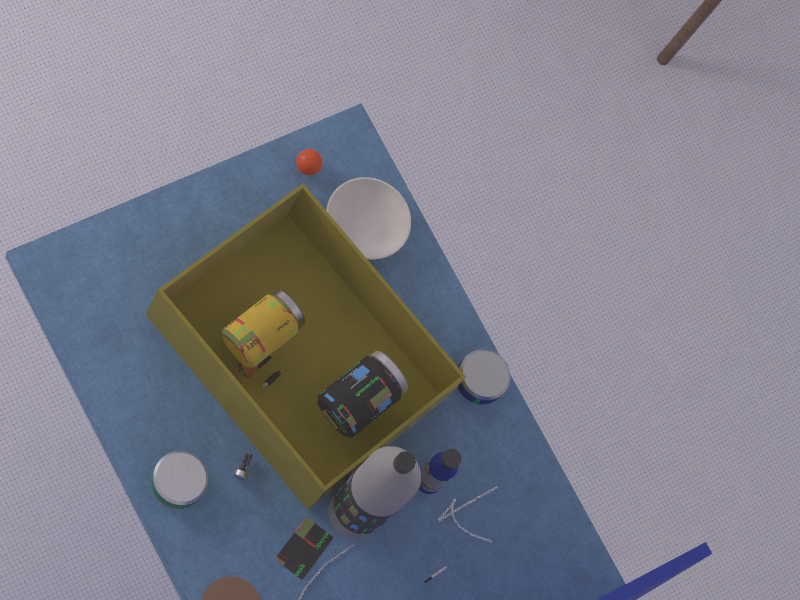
how far the ball seen at (309, 162) from point (182, 28)
In meters, please. Number only.

1.12

How far is point (182, 28) beyond the ball seen at (309, 162) as seen from the camera in meters? Number only.

1.02

Give me the depth of the bolt seen at (243, 468). In meters, please. Number only.

3.73

How far away does the bowl seen at (371, 216) sit from the point where this was shot in meters? Number only.

3.93

what depth is the card seen at (304, 548) at
In meters, please. Number only.

3.73

distance camera point (432, 466)
In meters, please. Number only.

3.72

What's the depth of point (363, 298) in this frame in meters? Number only.

3.86

Point (508, 371) vs point (745, 576): is the first one farther from the camera?

No.

